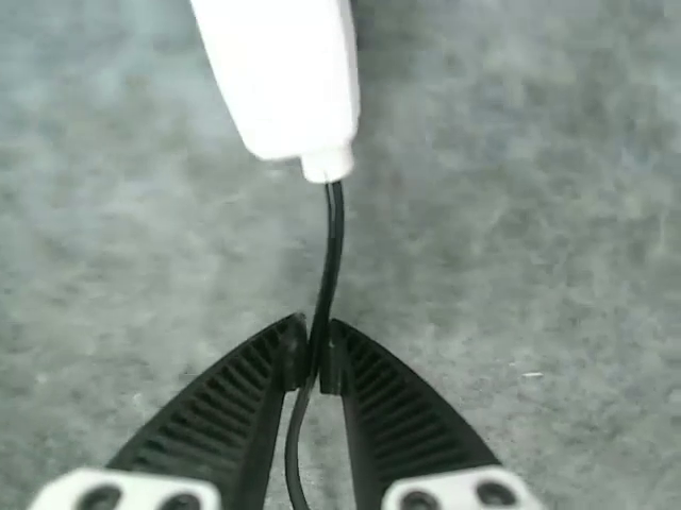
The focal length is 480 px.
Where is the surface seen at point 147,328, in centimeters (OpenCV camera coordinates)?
(-5.5, 2.0, 12.9)

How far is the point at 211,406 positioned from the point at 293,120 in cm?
5.7

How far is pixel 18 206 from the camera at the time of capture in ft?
0.37

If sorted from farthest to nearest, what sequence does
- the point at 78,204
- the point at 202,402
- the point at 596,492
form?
the point at 596,492 → the point at 78,204 → the point at 202,402

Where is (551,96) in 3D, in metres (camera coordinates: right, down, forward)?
(0.042, -0.034, 0.101)

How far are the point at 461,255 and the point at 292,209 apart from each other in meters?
0.04

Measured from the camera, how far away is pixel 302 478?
154 mm

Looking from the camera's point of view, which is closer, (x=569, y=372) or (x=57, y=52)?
(x=57, y=52)

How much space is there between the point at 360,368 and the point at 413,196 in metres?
0.04

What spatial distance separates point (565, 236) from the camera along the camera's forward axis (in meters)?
0.12

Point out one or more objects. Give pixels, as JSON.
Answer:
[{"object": "white socket", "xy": [282, 74]}, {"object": "cord", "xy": [332, 244]}]

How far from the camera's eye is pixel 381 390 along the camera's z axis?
0.330ft

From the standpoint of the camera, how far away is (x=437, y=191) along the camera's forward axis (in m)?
0.11

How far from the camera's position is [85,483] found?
0.234 ft

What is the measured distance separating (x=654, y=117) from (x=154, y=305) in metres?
0.13

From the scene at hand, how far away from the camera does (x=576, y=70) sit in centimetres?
9.9

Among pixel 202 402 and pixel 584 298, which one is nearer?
pixel 202 402

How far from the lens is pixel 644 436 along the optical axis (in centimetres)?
14.3
